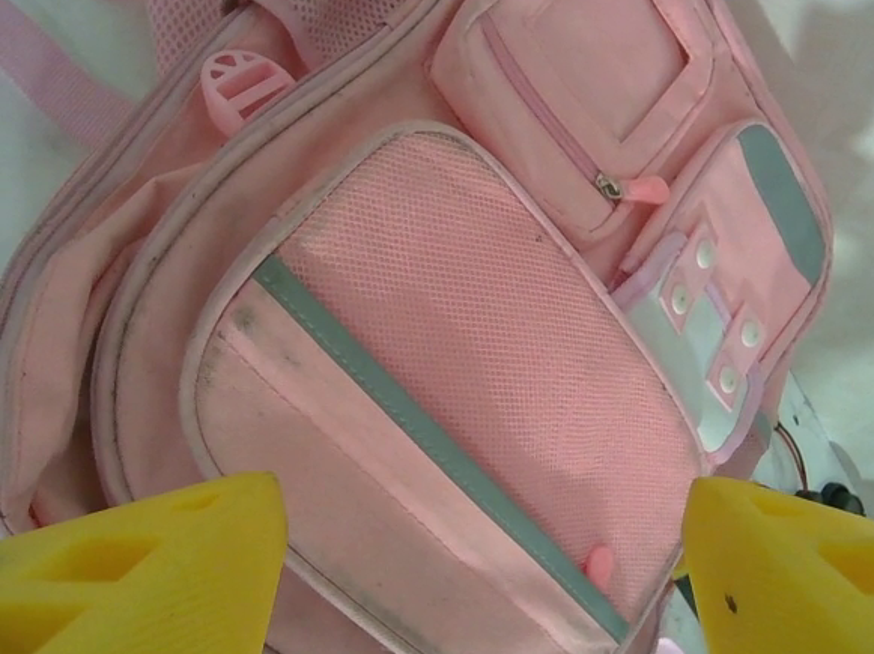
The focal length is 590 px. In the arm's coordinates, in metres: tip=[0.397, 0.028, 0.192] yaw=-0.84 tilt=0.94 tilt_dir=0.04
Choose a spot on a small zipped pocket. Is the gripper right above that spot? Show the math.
Small zipped pocket: at (588, 71)
Spot straight below the gripper: (263, 464)
Error right in the picture ≈ 0.132 m
Error up in the picture ≈ 0.169 m
Picture right, in the arm's axes = (cos(yaw), sin(yaw)) = (cos(-0.84), sin(-0.84)) = (0.667, -0.745)
Picture up, in the arm's axes = (-sin(yaw), cos(yaw)) = (0.745, 0.667)
Move = error right × picture right + error up × picture up = 0.132 × (0.667, -0.745) + 0.169 × (0.745, 0.667) = (0.214, 0.014) m
Target = tip + move = (0.397, 0.028) + (0.214, 0.014) = (0.611, 0.042) m
Length of the move = √(0.214² + 0.014²) = 0.214 m
Lined up (within 0.02 m)? 0.214 ≥ 0.02, so no
